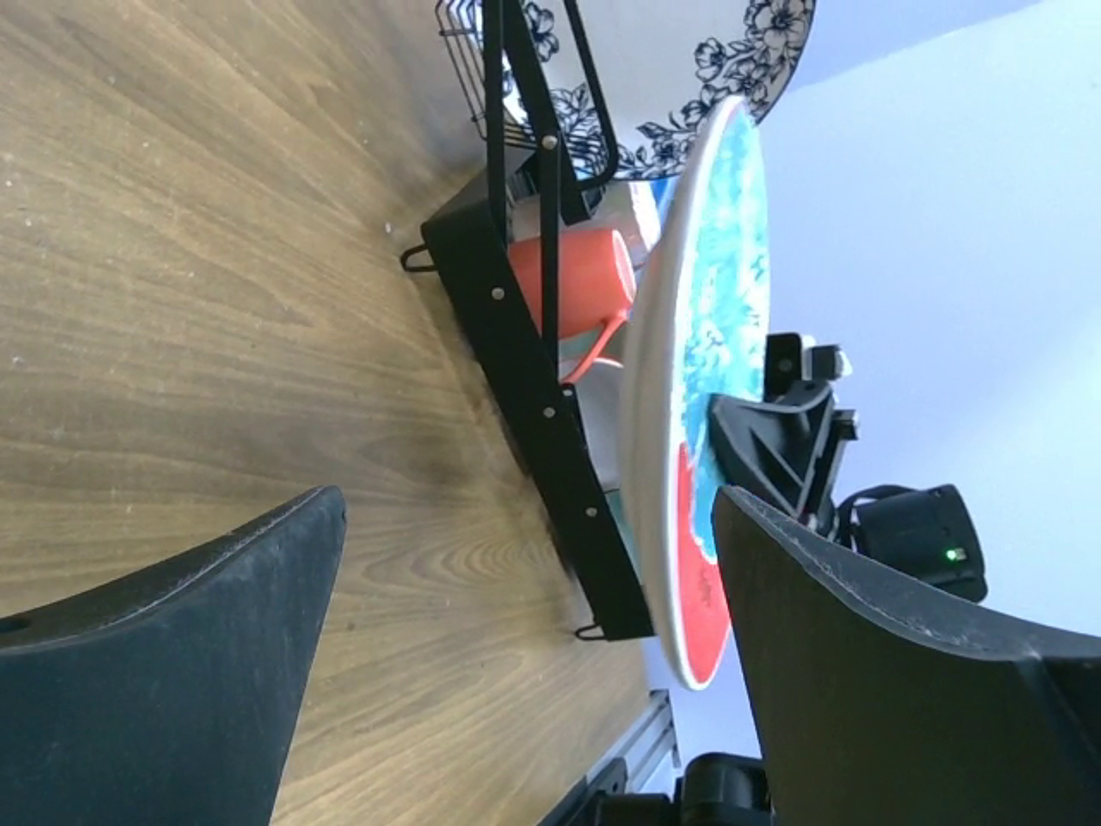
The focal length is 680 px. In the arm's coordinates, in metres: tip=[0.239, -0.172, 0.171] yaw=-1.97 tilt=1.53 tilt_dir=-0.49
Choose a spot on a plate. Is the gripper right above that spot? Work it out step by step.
Plate: pixel (682, 322)
Spot straight below the gripper: (40, 601)
Offset right in the image ≈ 0.004 m
Offset up in the image ≈ 0.044 m
Image right, in the arm's axes = (cos(yaw), sin(yaw)) = (cos(-1.97), sin(-1.97)) = (-0.389, -0.921)
Image up, in the arm's axes = (-sin(yaw), cos(yaw)) = (0.921, -0.389)
Move = offset right × image right + offset up × image up = 0.004 × (-0.389, -0.921) + 0.044 × (0.921, -0.389) = (0.039, -0.021) m
Goal = tip + move = (0.239, -0.172) + (0.039, -0.021) = (0.278, -0.193) m
Length of the move = √(0.039² + (-0.021)²) = 0.044 m
Lined up (within 0.02 m)? 0.044 ≥ 0.02, so no
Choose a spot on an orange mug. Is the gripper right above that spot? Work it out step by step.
Orange mug: pixel (594, 258)
Spot straight below the gripper: (40, 601)
Offset right in the image ≈ 0.190 m
Offset up in the image ≈ 0.292 m
Image right, in the arm's axes = (cos(yaw), sin(yaw)) = (cos(-1.97), sin(-1.97)) = (-0.389, -0.921)
Image up, in the arm's axes = (-sin(yaw), cos(yaw)) = (0.921, -0.389)
Move = offset right × image right + offset up × image up = 0.190 × (-0.389, -0.921) + 0.292 × (0.921, -0.389) = (0.195, -0.289) m
Goal = tip + move = (0.239, -0.172) + (0.195, -0.289) = (0.434, -0.461) m
Length of the move = √(0.195² + (-0.289)²) = 0.349 m
Lined up (within 0.02 m)? 0.349 ≥ 0.02, so no
